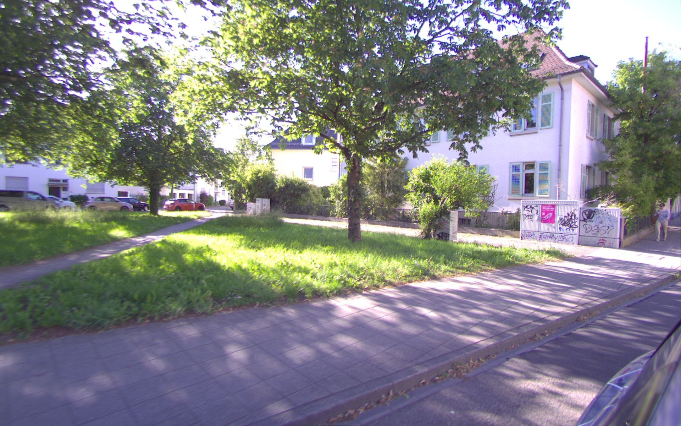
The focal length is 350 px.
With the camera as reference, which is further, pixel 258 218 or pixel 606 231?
pixel 258 218

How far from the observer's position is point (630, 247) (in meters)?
12.2

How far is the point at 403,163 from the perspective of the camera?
23.3m

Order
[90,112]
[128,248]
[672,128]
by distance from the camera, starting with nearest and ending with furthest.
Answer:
[128,248]
[90,112]
[672,128]

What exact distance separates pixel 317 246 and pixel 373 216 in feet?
40.8

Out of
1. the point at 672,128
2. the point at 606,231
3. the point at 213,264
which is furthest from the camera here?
the point at 672,128

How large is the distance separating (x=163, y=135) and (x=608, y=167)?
1074 inches

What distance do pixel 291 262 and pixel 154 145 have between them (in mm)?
19352

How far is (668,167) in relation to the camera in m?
18.4

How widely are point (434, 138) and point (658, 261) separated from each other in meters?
14.3

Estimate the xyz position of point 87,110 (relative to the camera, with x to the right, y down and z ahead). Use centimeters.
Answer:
(-765, -292, 1082)

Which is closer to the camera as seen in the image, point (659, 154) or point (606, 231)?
point (606, 231)

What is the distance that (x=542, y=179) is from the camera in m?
17.9

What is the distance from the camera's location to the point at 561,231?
13.3 metres

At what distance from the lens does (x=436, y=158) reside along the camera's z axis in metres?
18.4

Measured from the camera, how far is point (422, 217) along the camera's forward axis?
497 inches

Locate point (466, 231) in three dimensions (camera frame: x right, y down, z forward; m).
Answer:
(6.24, 1.05, 16.77)

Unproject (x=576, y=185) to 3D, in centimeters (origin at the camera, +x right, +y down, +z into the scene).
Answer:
(1200, -112, 1757)

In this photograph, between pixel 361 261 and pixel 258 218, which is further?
pixel 258 218

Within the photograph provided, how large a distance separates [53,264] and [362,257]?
612 cm

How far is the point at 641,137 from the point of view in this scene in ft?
66.2

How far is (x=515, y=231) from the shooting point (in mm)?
15162

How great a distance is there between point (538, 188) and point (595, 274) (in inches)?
470
